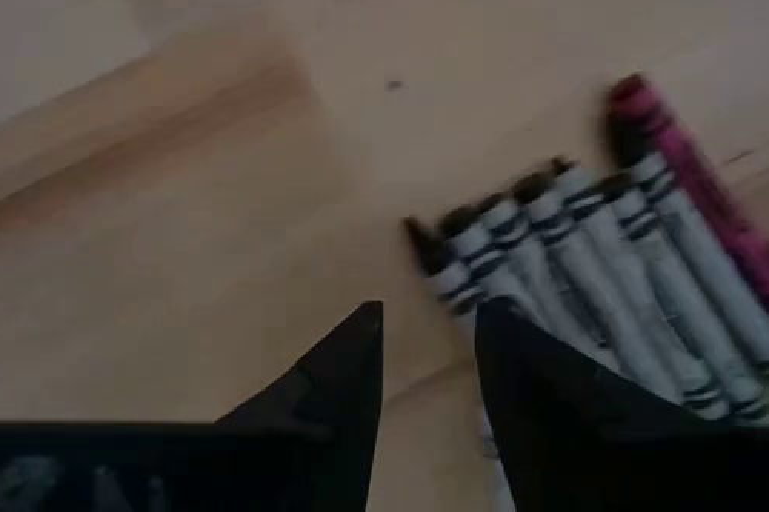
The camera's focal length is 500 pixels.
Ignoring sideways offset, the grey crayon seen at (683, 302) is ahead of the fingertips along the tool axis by 0.013 m.
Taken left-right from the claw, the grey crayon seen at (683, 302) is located 0.063 m right.
